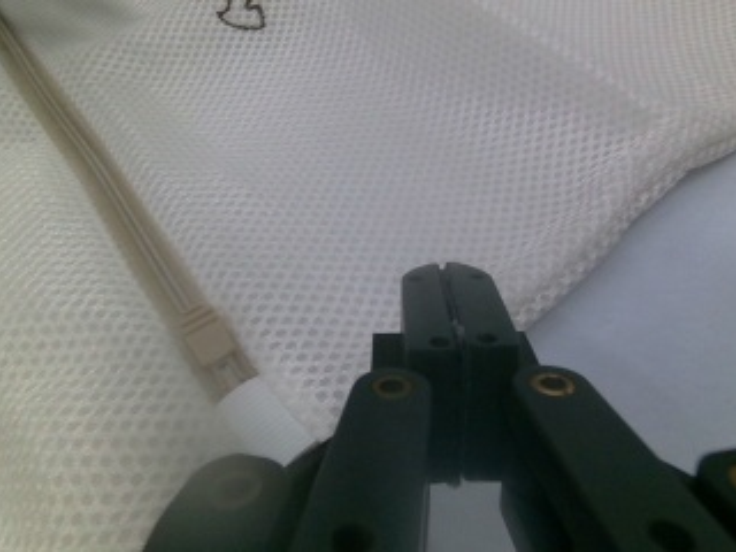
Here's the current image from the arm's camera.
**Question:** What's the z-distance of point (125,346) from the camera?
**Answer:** Along the camera's viewing axis, point (125,346) is 14.3 cm out.

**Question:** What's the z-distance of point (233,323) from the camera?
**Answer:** Along the camera's viewing axis, point (233,323) is 14.6 cm out.

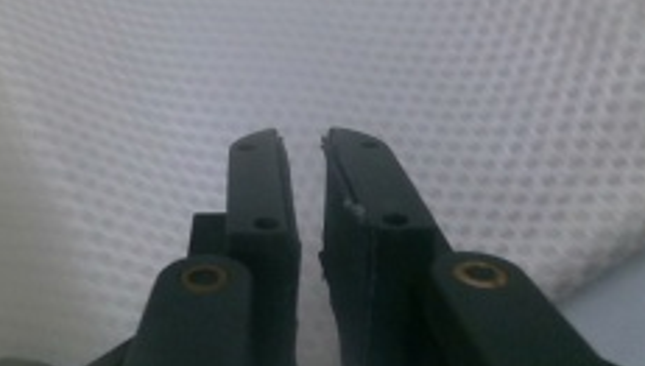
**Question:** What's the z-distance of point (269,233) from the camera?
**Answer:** Along the camera's viewing axis, point (269,233) is 7.9 cm out.

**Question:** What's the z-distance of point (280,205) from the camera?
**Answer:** Along the camera's viewing axis, point (280,205) is 8.5 cm out.

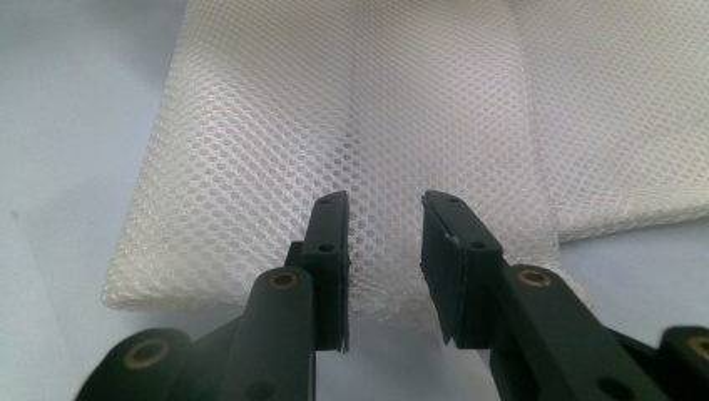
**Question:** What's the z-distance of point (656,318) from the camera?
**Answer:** Along the camera's viewing axis, point (656,318) is 12.3 cm out.

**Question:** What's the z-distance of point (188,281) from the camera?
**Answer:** Along the camera's viewing axis, point (188,281) is 10.0 cm out.

